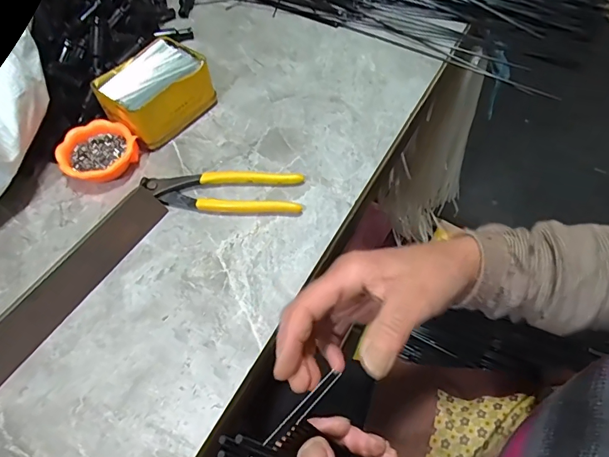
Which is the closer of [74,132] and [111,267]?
[111,267]

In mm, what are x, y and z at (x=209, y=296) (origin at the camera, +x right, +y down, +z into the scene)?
(-86, 61, 391)

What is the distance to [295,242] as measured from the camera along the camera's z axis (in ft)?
1.38

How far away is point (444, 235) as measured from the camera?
1.33 m

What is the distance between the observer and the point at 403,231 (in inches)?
45.94

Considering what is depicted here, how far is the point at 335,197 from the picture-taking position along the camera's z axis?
17.66 inches

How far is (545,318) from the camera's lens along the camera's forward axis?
0.35m

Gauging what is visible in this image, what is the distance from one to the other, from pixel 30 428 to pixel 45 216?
0.21 meters

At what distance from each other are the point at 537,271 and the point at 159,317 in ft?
1.03

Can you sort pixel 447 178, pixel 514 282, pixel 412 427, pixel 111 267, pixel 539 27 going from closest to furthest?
pixel 514 282 < pixel 111 267 < pixel 412 427 < pixel 539 27 < pixel 447 178

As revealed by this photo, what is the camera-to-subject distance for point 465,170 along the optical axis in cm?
161.4

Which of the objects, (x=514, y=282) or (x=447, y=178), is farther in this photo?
(x=447, y=178)

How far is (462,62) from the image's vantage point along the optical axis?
58.4cm

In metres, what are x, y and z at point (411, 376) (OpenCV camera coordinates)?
(0.131, 0.182, 0.525)

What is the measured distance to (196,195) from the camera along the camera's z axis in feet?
1.50

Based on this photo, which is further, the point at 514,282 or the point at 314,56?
the point at 314,56

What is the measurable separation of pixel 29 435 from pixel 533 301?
40.4cm

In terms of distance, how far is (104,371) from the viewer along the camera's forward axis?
35.8cm

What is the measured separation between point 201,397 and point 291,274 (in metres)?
0.13

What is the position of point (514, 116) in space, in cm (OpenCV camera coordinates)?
(71.6, -38.2, 145.7)

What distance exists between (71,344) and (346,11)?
0.56 meters

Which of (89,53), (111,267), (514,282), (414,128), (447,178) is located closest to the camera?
(514,282)

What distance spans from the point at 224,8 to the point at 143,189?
0.37 m
